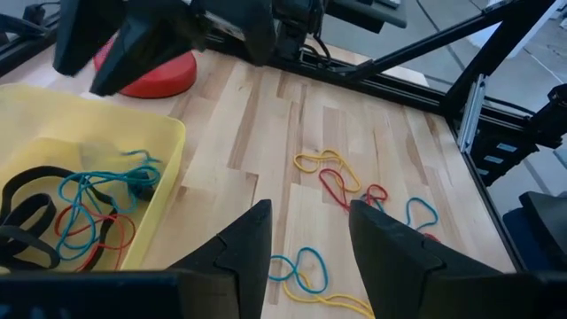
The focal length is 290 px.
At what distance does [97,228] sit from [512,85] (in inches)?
153.64

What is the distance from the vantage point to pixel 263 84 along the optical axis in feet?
1.704

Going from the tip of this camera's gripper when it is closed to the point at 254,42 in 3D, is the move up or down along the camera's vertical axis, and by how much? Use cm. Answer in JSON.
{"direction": "up", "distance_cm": 9.2}

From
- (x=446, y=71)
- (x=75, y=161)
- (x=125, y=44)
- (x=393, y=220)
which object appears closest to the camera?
(x=393, y=220)

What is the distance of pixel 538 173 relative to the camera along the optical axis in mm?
2156

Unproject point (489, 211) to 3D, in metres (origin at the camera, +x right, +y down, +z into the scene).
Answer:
(0.319, 0.077, 0.445)

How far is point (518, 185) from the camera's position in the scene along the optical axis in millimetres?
1974

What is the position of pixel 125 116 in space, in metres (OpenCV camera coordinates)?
(-0.179, -0.051, 0.318)

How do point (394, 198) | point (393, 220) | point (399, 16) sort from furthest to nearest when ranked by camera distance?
point (399, 16)
point (394, 198)
point (393, 220)

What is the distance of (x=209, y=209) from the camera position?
326 mm

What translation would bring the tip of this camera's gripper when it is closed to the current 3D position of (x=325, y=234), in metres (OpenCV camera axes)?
(0.037, 0.067, 0.234)

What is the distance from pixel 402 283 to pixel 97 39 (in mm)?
235

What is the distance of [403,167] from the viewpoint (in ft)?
1.521

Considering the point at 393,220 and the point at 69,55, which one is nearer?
the point at 393,220

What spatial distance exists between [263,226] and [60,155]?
345mm

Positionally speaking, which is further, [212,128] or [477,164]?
[477,164]

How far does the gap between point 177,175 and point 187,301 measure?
0.331 m

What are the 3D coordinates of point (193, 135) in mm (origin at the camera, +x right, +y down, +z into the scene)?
(-128, -38, 396)

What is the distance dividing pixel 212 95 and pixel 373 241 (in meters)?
0.428

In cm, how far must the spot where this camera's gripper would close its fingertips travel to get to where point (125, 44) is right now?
15.3

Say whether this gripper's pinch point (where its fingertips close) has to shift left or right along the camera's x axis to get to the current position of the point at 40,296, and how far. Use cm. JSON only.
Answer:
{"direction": "left", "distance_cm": 4.0}

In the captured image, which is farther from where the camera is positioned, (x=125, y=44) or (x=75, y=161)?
(x=75, y=161)

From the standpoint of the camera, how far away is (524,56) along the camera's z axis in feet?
12.576

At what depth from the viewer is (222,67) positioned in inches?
20.59

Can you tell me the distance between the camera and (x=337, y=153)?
1.462 ft

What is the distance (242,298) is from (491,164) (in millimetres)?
791

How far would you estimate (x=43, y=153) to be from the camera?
318 millimetres
